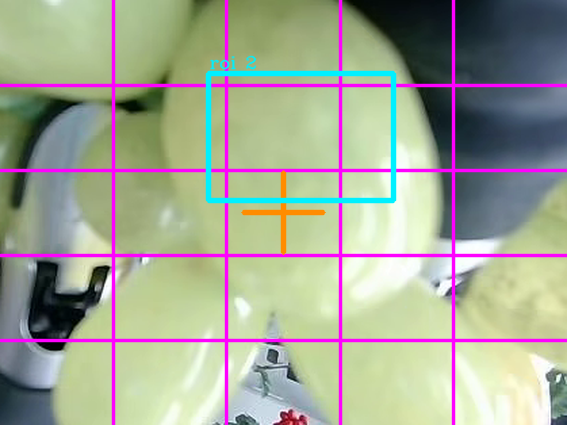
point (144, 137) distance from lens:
6.4 cm
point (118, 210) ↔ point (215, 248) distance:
2.0 cm
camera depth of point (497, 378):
6.9 cm
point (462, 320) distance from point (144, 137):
5.8 cm
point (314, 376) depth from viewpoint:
6.6 cm
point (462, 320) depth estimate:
7.0 cm
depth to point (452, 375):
6.3 cm
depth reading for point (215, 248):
5.9 cm
